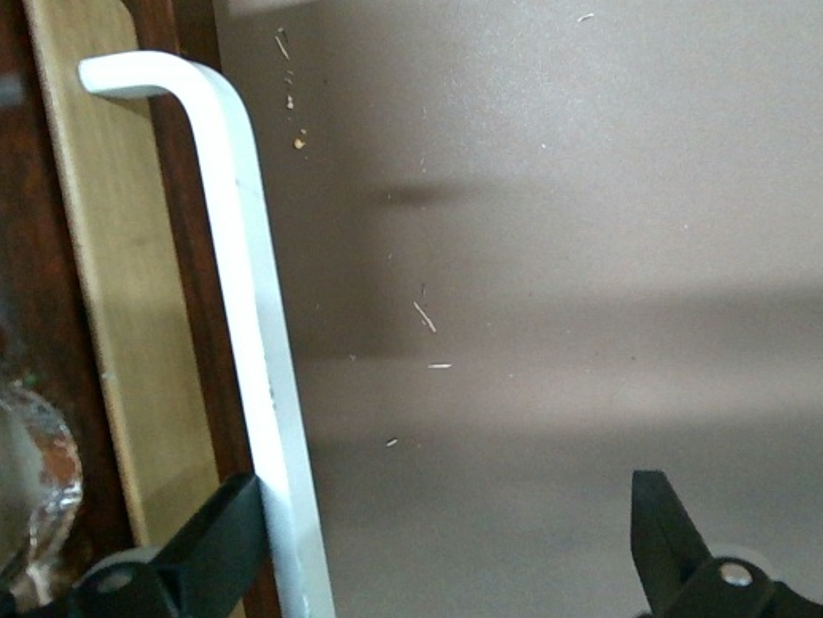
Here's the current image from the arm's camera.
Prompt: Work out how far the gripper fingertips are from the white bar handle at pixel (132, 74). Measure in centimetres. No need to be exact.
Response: Approx. 13cm

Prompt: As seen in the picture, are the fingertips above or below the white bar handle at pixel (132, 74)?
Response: Below

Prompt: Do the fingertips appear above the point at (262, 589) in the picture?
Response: Yes

